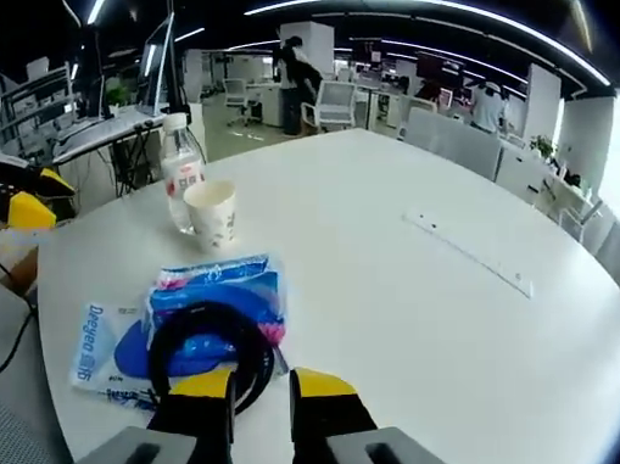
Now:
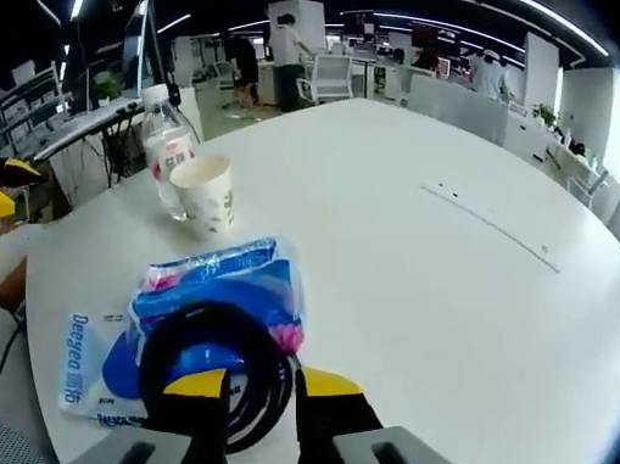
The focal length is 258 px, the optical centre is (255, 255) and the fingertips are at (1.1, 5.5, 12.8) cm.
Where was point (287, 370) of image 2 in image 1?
[271, 359]
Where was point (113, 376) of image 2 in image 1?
[124, 358]
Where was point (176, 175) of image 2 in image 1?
[188, 196]
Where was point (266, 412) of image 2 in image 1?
[251, 391]
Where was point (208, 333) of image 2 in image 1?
[208, 326]
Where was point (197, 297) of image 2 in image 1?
[201, 298]
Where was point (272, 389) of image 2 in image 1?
[257, 373]
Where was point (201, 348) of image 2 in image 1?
[202, 339]
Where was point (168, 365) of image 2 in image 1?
[173, 352]
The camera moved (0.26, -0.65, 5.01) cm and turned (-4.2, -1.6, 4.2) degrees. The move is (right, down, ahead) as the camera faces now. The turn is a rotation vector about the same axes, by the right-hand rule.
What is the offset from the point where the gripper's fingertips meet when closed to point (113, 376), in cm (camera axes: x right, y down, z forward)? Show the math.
In image 1: (124, 358)
Lens distortion: too large to triangulate
Depth by eye ≈ 17.3 cm
Right of the camera ≈ -11.8 cm
Down from the camera ≈ 10.1 cm
Offset = (right, down, depth) - fingertips = (-11.8, 10.1, 17.3) - (1.1, 5.5, 12.8) = (-12.9, 4.6, 4.5) cm
Between the fingers? no
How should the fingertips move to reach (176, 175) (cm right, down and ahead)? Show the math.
In image 1: (188, 196)
Lens distortion: too large to triangulate
Depth by eye ≈ 26.3 cm
Right of the camera ≈ -8.7 cm
Down from the camera ≈ -8.7 cm
Offset = (right, down, depth) - fingertips = (-8.7, -8.7, 26.3) - (1.1, 5.5, 12.8) = (-9.8, -14.2, 13.5) cm
Between the fingers? no
